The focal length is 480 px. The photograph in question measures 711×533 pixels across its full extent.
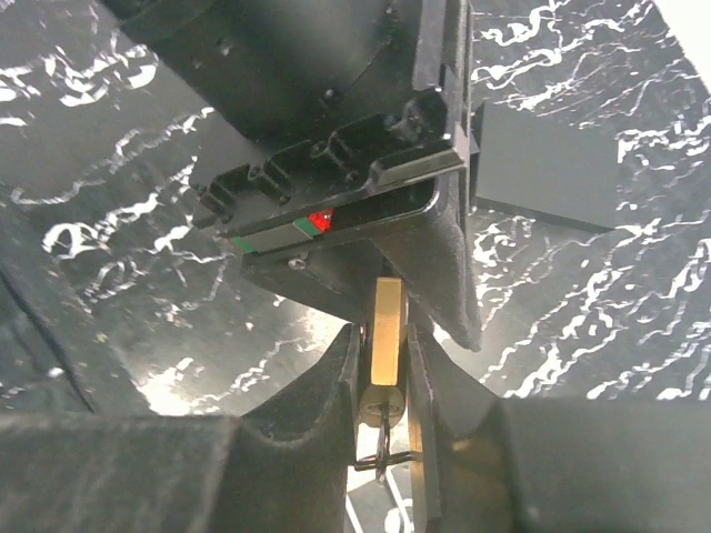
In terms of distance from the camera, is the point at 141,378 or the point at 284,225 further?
the point at 141,378

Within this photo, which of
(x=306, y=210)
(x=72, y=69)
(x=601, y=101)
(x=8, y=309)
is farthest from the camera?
(x=601, y=101)

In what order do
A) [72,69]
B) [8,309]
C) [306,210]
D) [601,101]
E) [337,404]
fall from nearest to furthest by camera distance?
1. [337,404]
2. [306,210]
3. [8,309]
4. [72,69]
5. [601,101]

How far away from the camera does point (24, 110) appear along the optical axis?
40.7 cm

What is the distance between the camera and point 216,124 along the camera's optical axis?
0.489 ft

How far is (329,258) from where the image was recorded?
5.84 inches

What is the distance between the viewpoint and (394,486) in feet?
1.355

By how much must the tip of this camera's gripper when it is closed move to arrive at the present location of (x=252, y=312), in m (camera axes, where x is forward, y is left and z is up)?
(0.267, 0.090, -0.020)

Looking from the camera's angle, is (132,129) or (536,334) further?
(536,334)

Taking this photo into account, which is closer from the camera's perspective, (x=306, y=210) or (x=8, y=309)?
(x=306, y=210)

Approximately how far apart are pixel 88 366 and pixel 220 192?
0.324 m

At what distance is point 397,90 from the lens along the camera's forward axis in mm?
103

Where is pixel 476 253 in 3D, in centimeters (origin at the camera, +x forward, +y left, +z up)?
(46.4, -11.8, 1.3)

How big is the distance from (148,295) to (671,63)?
2.074 feet

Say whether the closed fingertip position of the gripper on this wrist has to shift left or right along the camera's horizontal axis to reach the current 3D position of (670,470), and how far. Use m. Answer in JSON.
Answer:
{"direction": "right", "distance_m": 0.017}

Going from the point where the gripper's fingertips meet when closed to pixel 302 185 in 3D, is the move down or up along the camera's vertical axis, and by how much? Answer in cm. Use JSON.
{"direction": "up", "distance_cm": 3.9}

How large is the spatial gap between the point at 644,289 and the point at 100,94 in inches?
21.99

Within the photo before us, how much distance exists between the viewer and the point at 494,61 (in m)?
0.502

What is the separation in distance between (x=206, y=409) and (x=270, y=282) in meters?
0.287

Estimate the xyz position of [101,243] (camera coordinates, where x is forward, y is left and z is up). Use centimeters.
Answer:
(40.2, 20.3, 1.8)

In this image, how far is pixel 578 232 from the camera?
1.609ft

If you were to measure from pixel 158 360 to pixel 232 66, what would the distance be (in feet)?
1.105

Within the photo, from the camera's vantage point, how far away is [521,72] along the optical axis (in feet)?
1.664

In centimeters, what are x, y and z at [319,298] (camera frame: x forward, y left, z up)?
(15.5, 1.1, -1.0)

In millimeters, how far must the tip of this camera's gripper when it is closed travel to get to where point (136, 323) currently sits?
307

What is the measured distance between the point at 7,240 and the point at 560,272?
1.605 ft

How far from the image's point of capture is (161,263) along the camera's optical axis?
0.408 metres
